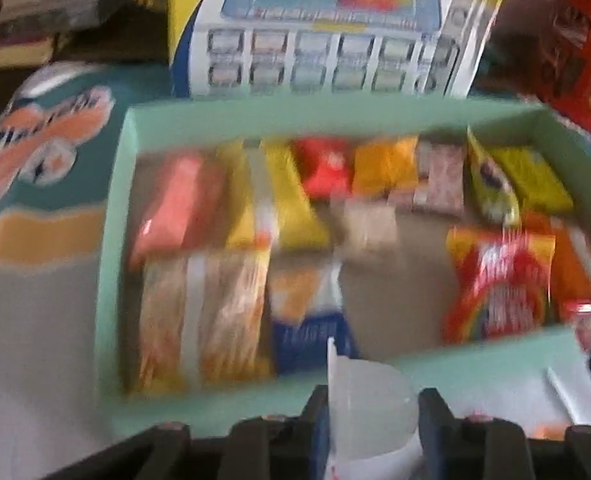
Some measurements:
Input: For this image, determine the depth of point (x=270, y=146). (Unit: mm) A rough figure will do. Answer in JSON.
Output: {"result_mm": 378}
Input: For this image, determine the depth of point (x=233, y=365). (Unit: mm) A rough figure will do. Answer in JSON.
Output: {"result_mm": 230}
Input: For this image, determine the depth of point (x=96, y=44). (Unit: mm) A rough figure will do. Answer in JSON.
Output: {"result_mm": 519}
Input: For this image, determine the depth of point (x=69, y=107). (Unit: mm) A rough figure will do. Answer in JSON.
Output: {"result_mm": 438}
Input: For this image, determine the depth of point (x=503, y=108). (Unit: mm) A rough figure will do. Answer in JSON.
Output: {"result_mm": 402}
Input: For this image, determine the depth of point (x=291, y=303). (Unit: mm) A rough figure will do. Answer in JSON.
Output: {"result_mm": 277}
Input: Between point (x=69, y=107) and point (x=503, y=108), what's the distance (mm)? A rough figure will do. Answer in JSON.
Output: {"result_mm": 426}
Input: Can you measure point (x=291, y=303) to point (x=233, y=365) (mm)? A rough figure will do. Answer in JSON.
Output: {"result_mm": 60}
